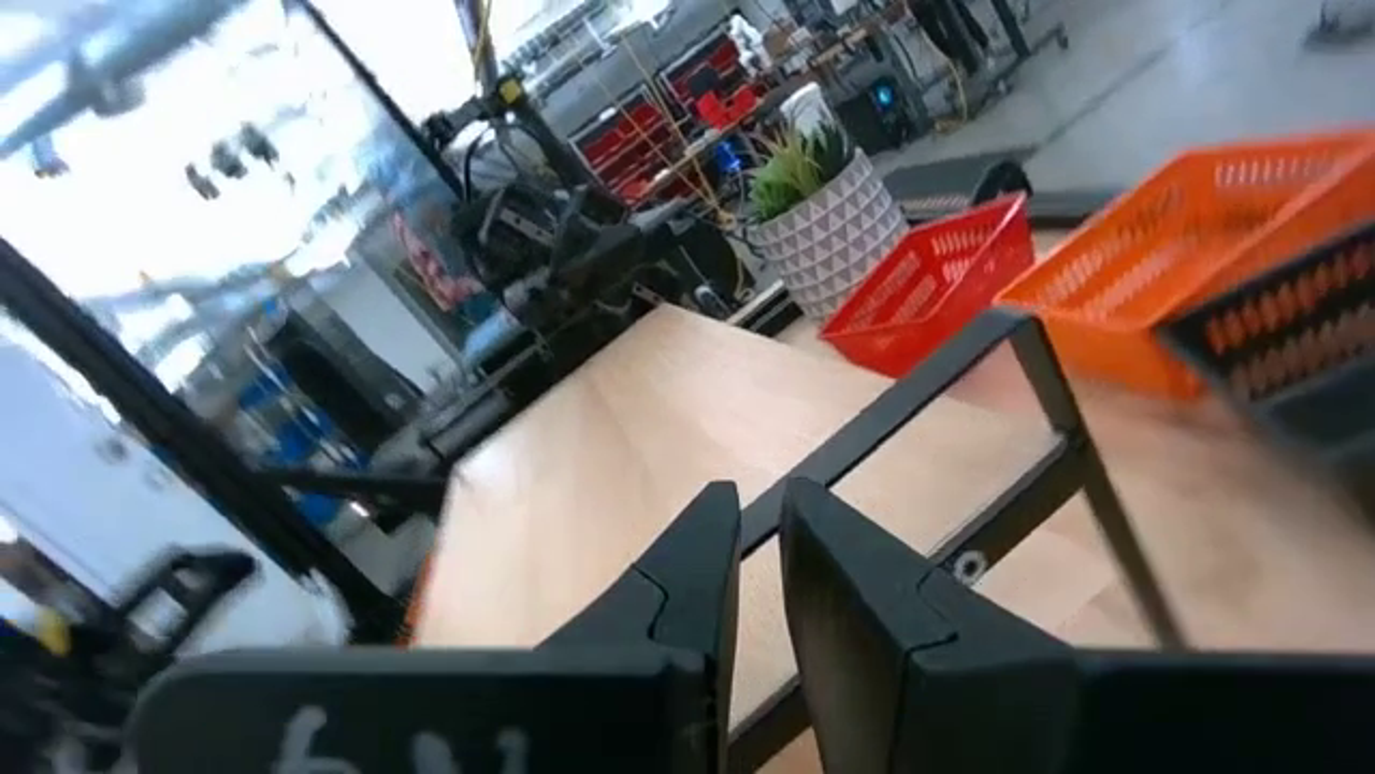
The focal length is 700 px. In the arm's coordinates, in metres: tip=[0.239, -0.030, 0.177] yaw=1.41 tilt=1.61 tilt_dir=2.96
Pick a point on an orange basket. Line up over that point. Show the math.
Orange basket: pixel (1238, 205)
Spot straight below the gripper: (911, 696)
Error right in the image ≈ 0.263 m
Error up in the image ≈ 0.319 m
Image right, in the arm's axes = (cos(yaw), sin(yaw)) = (cos(1.41), sin(1.41)) = (0.160, 0.987)
Image up, in the arm's axes = (-sin(yaw), cos(yaw)) = (-0.987, 0.160)
Move = error right × image right + error up × image up = 0.263 × (0.160, 0.987) + 0.319 × (-0.987, 0.160) = (-0.273, 0.311) m
New position = tip + move = (0.239, -0.030) + (-0.273, 0.311) = (-0.034, 0.281) m
Distance to move = √((-0.273)² + 0.311²) = 0.414 m
Lined up already (within 0.02 m)? 0.414 ≥ 0.02, so no
